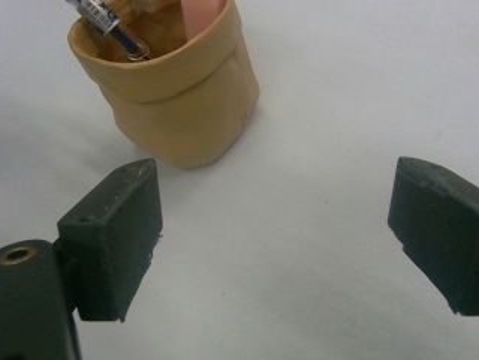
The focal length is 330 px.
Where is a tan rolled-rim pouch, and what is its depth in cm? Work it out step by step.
Position in the image: (181, 96)
Edges: (113, 110), (241, 32)
Apparent span = sqrt((241 - 113)^2 + (110 - 32)^2) = 150 px
Physical span ≈ 7.2 cm
Depth = focal length * physical span / apparent span = 330 * 7.2 / 150 = 15.8 cm
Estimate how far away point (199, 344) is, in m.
0.140
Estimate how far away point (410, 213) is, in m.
0.090
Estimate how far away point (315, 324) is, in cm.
14.0
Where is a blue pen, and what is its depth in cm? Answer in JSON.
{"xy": [108, 27], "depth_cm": 14.8}
